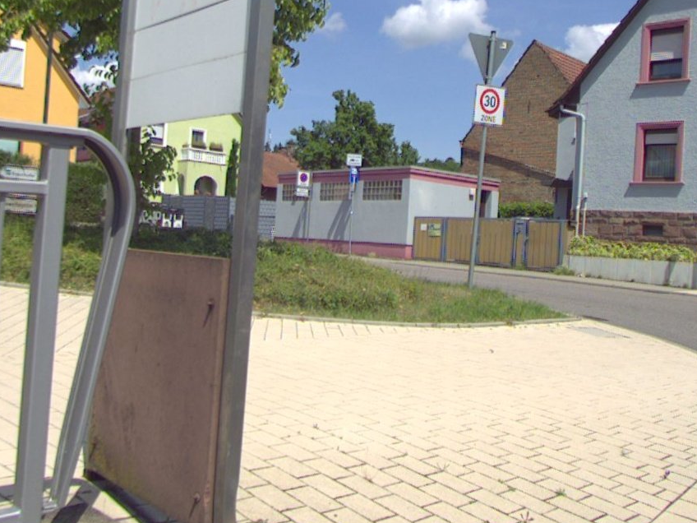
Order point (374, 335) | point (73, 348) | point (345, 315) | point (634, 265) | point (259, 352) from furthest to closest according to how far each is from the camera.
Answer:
point (634, 265)
point (345, 315)
point (374, 335)
point (259, 352)
point (73, 348)

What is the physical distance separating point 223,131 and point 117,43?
4489 cm

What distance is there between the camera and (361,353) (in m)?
7.29

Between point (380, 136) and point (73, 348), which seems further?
point (380, 136)

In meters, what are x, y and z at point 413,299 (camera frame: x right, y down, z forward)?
(0.86, 0.50, 11.22)

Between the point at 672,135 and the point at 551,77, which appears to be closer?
the point at 672,135

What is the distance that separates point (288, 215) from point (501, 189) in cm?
1083

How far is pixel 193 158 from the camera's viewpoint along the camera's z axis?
50.6 metres

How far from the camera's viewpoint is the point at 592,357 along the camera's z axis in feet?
27.5

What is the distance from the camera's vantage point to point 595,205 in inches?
989

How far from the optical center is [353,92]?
56.1 meters

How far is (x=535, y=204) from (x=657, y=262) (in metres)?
12.6

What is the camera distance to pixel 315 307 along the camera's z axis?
10.00m

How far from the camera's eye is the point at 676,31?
23.7 metres

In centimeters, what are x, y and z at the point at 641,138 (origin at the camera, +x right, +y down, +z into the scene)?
(880, -357, 2503)

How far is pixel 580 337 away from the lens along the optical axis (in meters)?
10.00

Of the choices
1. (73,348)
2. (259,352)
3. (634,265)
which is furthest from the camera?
(634,265)

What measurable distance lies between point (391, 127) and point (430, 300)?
146 feet

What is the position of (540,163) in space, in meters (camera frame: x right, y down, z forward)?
(8.83, -4.40, 38.18)

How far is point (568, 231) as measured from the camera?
82.2ft

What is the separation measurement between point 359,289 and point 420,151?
52767 millimetres

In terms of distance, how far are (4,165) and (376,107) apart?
35.4 meters
